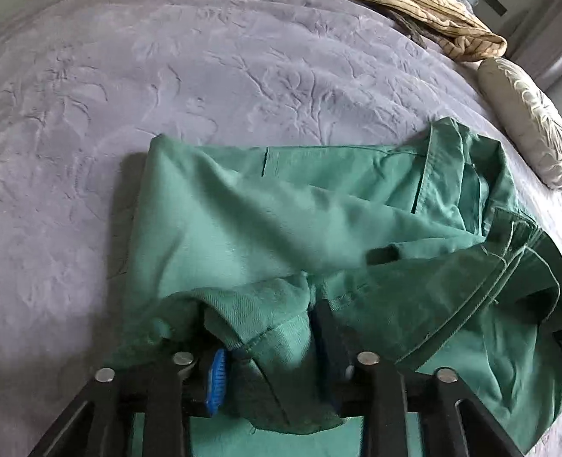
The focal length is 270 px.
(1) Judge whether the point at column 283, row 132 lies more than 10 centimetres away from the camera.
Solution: yes
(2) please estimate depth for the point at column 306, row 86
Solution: Close to 21.6 centimetres.
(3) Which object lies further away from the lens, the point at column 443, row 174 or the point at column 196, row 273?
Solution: The point at column 443, row 174 is further.
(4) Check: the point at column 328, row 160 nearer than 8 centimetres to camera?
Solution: no
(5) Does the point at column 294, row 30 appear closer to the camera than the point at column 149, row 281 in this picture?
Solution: no
